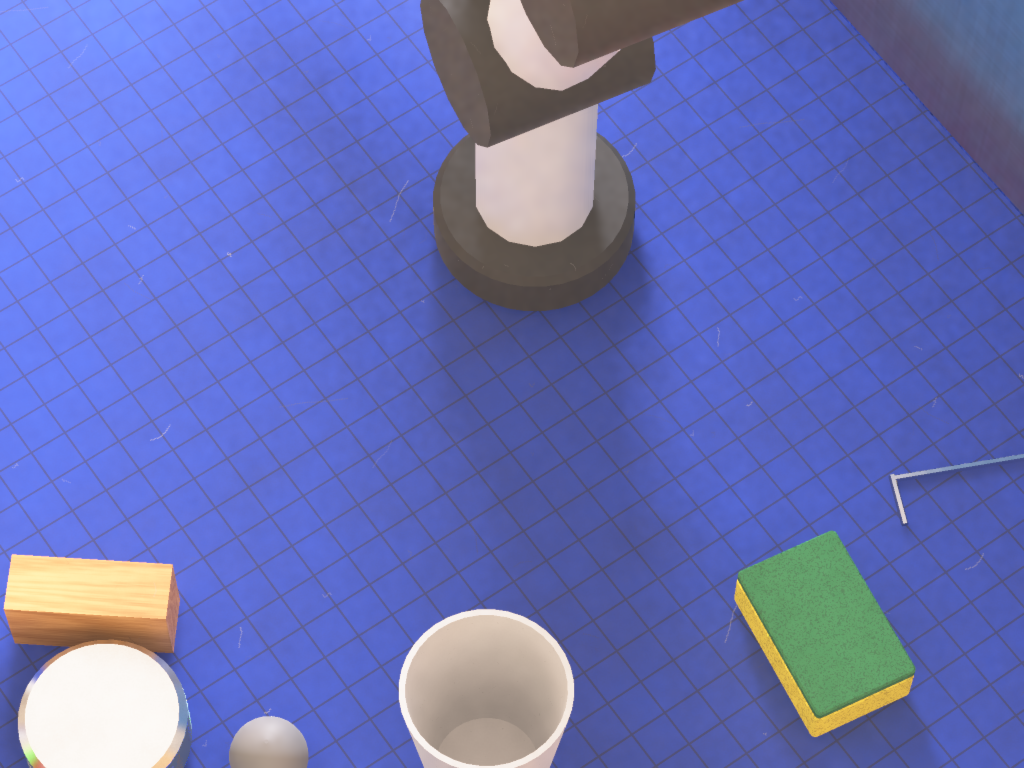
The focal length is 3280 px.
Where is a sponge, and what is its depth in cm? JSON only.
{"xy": [824, 633], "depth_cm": 166.7}
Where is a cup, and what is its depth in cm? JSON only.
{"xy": [486, 692], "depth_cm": 165.3}
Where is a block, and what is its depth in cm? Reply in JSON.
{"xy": [91, 602], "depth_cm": 166.0}
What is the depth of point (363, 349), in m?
1.778
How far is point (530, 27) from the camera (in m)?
1.530
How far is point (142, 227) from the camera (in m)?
1.814
